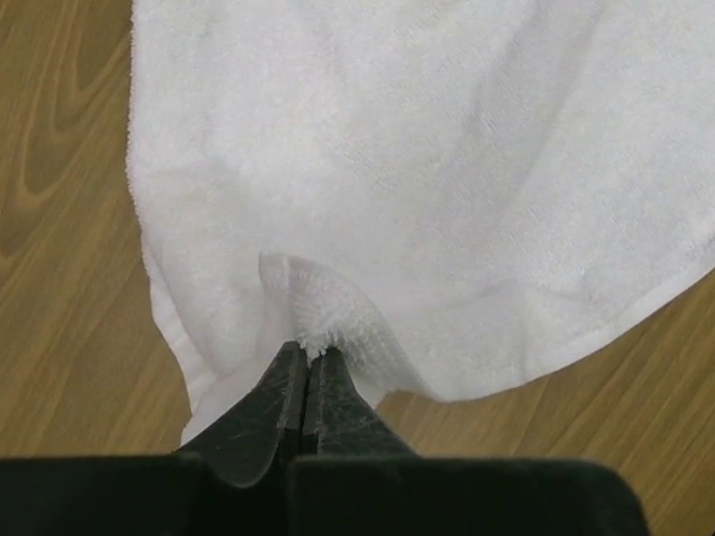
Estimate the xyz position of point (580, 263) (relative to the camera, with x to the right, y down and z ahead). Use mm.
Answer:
(103, -2, 261)

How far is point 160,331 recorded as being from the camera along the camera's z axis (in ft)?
0.912

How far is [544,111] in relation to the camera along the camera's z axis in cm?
25.8

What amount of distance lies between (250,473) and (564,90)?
24.2 cm

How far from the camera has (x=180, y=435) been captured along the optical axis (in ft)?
0.932

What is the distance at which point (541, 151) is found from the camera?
259mm

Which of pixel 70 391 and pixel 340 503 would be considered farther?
pixel 70 391

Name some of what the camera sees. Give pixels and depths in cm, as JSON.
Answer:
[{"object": "cloth", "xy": [445, 129], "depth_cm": 25.7}]

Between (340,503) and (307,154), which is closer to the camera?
(340,503)

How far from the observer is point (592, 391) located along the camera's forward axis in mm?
280

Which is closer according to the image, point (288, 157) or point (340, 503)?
point (340, 503)

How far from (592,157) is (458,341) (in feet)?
0.339

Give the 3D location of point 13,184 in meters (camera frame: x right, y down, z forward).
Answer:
(-0.171, -0.042, 0.270)

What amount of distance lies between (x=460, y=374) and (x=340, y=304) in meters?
0.130

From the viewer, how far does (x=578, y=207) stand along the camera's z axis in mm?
260

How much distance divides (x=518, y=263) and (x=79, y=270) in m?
0.215

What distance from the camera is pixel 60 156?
0.269 m

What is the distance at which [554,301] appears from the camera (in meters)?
0.261
